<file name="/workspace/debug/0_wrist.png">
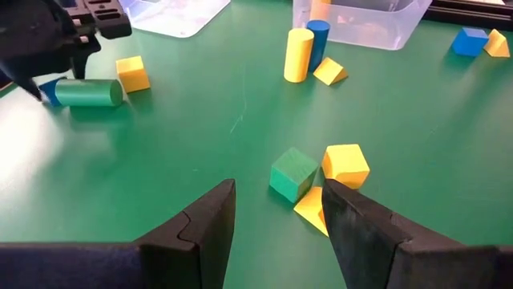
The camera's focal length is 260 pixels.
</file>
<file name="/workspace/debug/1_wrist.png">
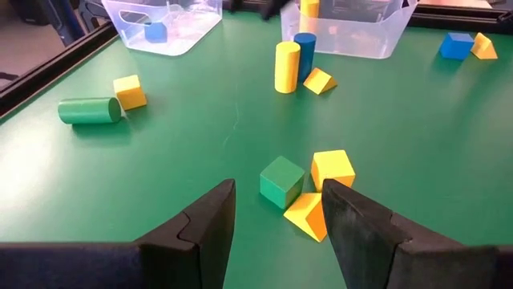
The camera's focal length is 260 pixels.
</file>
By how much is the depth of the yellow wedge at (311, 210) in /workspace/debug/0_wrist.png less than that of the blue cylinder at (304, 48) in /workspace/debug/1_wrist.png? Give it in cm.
11.8 cm
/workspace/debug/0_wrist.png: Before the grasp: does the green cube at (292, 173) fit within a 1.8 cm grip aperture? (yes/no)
no
